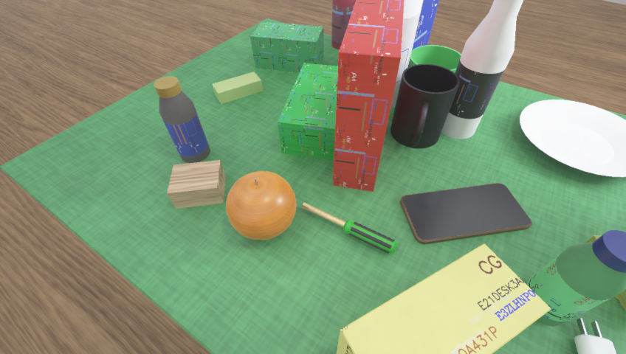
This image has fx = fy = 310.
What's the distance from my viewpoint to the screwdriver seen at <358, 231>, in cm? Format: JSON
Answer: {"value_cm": 37}
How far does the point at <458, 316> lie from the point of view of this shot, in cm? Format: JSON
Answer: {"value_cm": 23}
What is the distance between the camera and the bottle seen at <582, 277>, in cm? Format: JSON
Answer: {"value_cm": 25}
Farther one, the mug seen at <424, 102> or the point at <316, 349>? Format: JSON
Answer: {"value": "mug seen at <424, 102>"}
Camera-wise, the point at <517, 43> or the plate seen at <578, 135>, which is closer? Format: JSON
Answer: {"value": "plate seen at <578, 135>"}
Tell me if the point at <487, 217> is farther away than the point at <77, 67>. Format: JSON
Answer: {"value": false}
